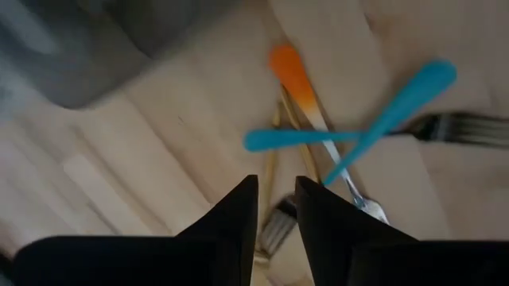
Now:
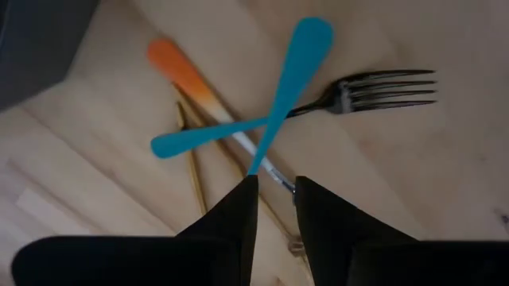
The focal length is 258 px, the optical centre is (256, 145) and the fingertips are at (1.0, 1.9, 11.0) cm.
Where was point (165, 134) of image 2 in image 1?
[260, 129]
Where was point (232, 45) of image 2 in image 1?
[353, 64]
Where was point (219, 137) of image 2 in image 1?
[310, 142]
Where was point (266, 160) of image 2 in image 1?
[345, 170]
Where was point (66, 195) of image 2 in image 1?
[122, 168]
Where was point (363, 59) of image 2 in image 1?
[463, 101]
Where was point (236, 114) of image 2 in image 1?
[330, 124]
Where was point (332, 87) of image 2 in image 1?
[427, 119]
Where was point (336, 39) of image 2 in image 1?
[454, 82]
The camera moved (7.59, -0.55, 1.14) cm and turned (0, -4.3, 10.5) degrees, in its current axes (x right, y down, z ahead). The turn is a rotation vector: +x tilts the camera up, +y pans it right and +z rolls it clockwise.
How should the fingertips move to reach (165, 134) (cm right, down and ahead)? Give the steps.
Same point in image 1: (260, 129)
Lens distortion: small
Corrected for the turn = (260, 129) rotated by (0, 4.3, -10.5) degrees = (276, 127)
Disparity in x = 276 − 165 = 111 px
Pixels from centre = 276 − 256 = 20 px
Depth = (focal length × move right − pixels from centre × move ahead) ÷ disparity = (258 × 7.59 − 20 × 1.14) ÷ 111 = (1958.22 − 22.8) ÷ 111 = 1935.42 ÷ 111 = 17.4 cm
Right of the camera = (x − centre x) × depth ÷ focal length = (165 − 256) × 17.4 ÷ 258 = -6.1 cm
Down from the camera = (y − centre y) × depth ÷ focal length = (134 − 145) × 17.4 ÷ 258 = -0.7 cm
Offset = (right, down, depth) − fingertips = (-6.1, -0.7, 17.4) − (1.0, 1.9, 11.0) = (-7.1, -2.6, 6.4) cm
Between the fingers? no
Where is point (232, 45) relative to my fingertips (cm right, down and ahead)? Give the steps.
Same point in image 1: (353, 64)
Lens distortion: small
Corrected for the turn = (353, 64) rotated by (0, 4.3, -10.5) degrees = (359, 43)
Disparity in x = 359 − 232 = 127 px
Pixels from centre = 359 − 256 = 103 px
Depth = (focal length × move right − pixels from centre × move ahead) ÷ disparity = (258 × 7.59 − 103 × 1.14) ÷ 127 = (1958.22 − 117.42) ÷ 127 = 1840.8 ÷ 127 = 14.5 cm
Right of the camera = (x − centre x) × depth ÷ focal length = (232 − 256) × 14.5 ÷ 258 = -1.3 cm
Down from the camera = (y − centre y) × depth ÷ focal length = (45 − 145) × 14.5 ÷ 258 = -5.6 cm
Offset = (right, down, depth) − fingertips = (-1.3, -5.6, 14.5) − (1.0, 1.9, 11.0) = (-2.3, -7.5, 3.5) cm
Between the fingers? no
